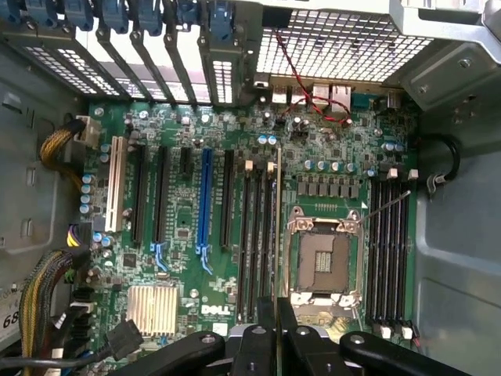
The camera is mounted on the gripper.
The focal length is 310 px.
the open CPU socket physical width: 77 millimeters.
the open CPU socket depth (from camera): 296 millimeters.
